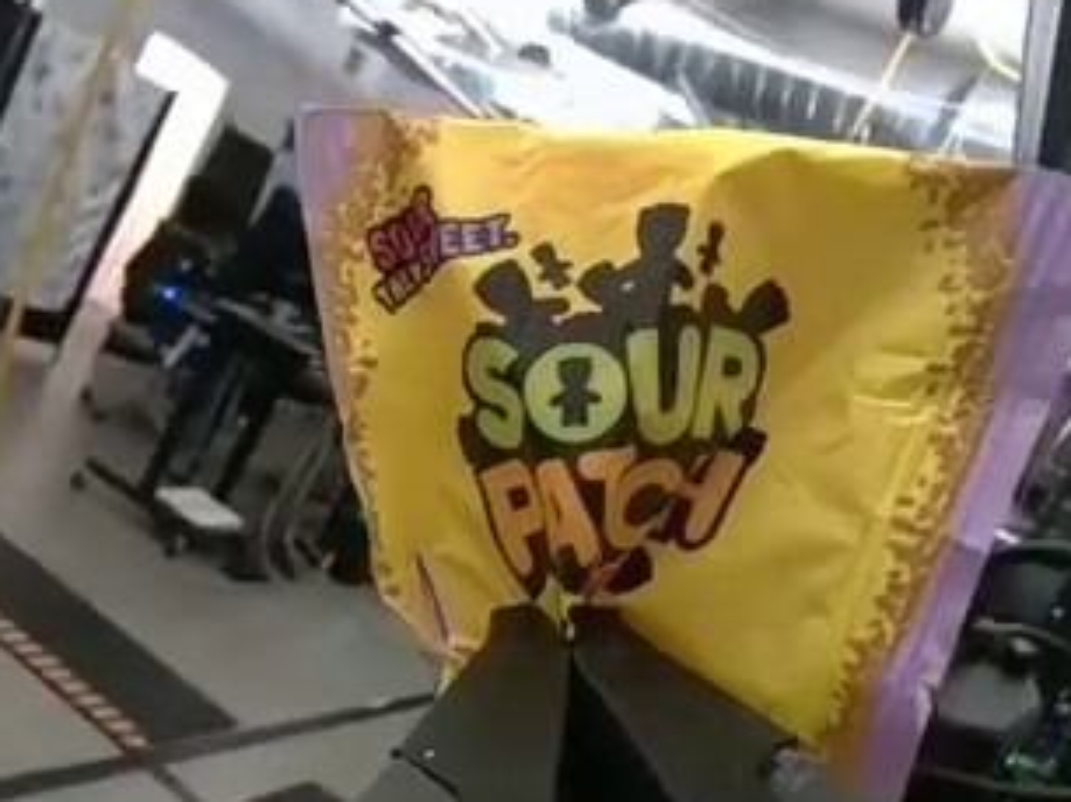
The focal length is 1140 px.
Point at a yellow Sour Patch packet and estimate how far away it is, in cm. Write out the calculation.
Position in the image: (701, 341)
Edge pixels: (315, 280), (1007, 497)
Span in the image = sqrt((1007 - 315)^2 + (497 - 280)^2) = 725 px
Actual span: about 6.6 cm
Depth = focal length * actual span / span in the image = 1140 * 6.6 / 725 = 10.4 cm
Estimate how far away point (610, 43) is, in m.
4.713
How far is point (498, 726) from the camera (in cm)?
7.9
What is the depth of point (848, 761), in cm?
10.2
